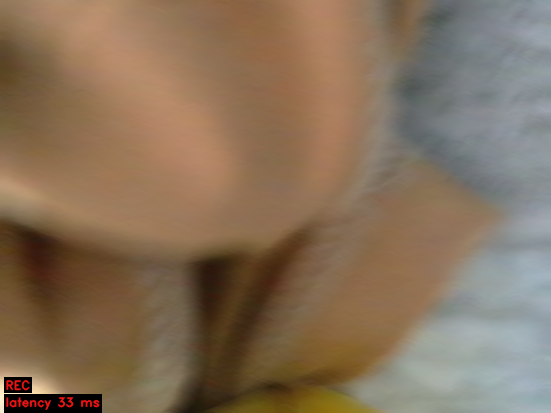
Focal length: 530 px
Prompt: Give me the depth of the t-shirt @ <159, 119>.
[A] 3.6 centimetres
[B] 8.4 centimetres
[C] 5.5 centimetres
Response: C

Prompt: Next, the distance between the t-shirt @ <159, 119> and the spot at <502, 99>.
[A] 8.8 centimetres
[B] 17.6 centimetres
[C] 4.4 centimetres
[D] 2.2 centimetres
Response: C

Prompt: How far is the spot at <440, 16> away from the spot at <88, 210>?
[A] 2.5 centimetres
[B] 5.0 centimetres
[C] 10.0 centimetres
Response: B

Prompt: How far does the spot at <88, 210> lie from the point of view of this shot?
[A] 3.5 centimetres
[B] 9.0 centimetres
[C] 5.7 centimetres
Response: C

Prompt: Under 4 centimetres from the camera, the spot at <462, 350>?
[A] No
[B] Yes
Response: A

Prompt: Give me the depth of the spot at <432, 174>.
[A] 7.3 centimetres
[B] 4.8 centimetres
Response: A

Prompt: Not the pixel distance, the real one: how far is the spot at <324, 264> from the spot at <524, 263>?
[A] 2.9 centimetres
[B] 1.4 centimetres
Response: A

